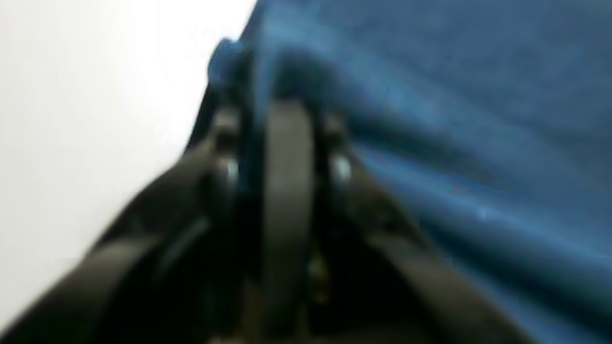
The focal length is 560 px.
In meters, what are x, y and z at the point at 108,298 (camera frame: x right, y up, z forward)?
(-0.025, -0.016, 0.068)

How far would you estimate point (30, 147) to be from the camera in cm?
21.7

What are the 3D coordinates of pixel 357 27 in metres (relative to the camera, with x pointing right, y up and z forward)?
(0.021, 0.059, 0.233)

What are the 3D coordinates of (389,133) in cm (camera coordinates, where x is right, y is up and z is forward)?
(3.2, 1.5, 22.4)

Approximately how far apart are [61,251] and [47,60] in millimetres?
78

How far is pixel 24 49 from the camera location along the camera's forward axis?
0.222 metres

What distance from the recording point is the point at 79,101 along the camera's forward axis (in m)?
0.225

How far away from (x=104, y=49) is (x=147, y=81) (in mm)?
22

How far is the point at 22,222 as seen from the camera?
0.212m

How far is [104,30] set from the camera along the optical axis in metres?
0.231

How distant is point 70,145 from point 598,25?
0.763ft

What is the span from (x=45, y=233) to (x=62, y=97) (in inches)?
2.18

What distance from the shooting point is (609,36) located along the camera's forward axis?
257 millimetres

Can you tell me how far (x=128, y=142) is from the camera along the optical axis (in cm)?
22.7

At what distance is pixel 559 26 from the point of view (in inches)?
10.02

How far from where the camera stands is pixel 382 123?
22.3 centimetres
